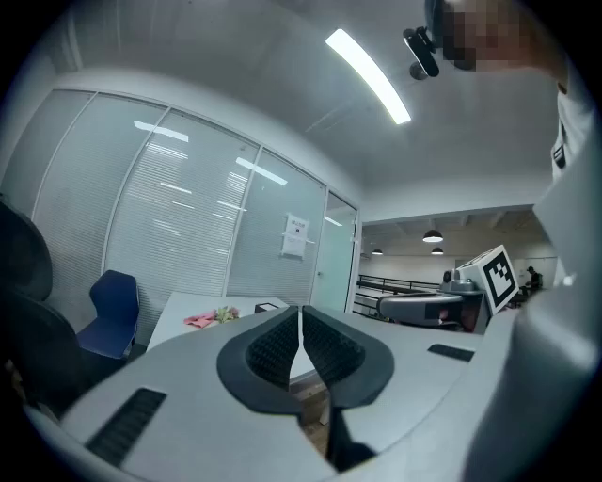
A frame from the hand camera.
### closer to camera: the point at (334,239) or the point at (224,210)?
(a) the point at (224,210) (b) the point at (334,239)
(a)

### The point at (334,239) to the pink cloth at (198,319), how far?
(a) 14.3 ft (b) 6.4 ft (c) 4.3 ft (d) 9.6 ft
(b)

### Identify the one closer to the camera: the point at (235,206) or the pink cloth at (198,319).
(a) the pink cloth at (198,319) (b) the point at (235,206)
(a)

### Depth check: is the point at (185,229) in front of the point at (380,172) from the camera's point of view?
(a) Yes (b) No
(a)

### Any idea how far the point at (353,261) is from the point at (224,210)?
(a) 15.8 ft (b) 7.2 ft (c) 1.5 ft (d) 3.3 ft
(b)

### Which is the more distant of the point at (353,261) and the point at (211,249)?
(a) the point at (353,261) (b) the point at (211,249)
(a)

